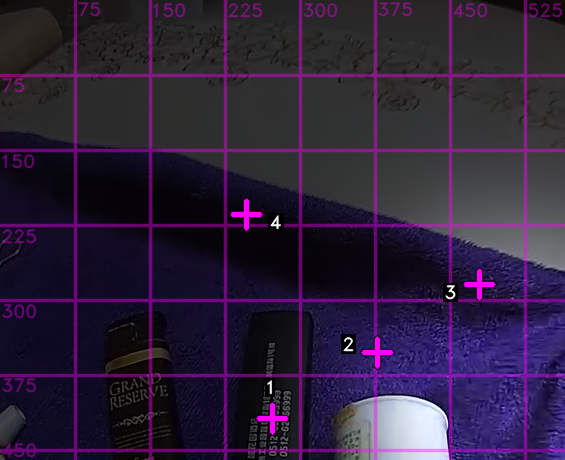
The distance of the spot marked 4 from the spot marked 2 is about 65 millimetres.
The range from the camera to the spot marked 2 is 149 millimetres.
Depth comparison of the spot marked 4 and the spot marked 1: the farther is the spot marked 4.
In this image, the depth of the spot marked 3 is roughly 134 millimetres.
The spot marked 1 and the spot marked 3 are 71 millimetres apart.
